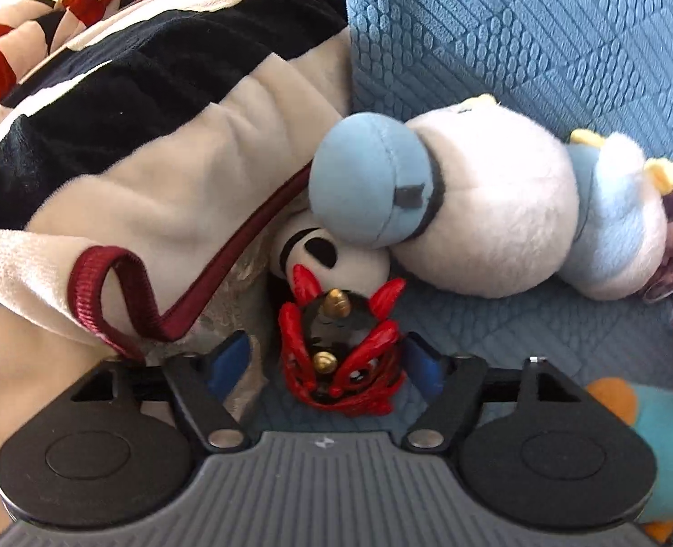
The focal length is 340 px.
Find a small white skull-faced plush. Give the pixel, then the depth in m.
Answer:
(323, 251), 0.177 m

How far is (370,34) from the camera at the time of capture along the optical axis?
0.199 meters

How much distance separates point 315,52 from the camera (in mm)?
213

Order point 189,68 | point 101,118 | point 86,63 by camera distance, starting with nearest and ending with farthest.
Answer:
point 101,118 → point 189,68 → point 86,63

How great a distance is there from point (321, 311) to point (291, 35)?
0.630ft

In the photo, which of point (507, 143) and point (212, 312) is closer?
point (507, 143)

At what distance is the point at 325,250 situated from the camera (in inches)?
6.96

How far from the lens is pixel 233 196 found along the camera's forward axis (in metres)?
0.169

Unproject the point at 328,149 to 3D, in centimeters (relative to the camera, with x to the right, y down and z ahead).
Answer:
(-0.3, -5.5, 14.6)

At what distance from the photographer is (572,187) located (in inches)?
5.53

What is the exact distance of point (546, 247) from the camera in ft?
0.475

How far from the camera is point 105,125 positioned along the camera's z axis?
4.83 inches

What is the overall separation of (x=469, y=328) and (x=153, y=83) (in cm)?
23.7

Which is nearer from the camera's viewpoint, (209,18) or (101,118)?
(101,118)

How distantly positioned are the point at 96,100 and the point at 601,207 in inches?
10.55

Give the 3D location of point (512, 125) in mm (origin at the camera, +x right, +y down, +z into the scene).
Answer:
(89, -73, 145)

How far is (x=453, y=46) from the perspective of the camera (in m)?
0.193

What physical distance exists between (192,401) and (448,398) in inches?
2.41
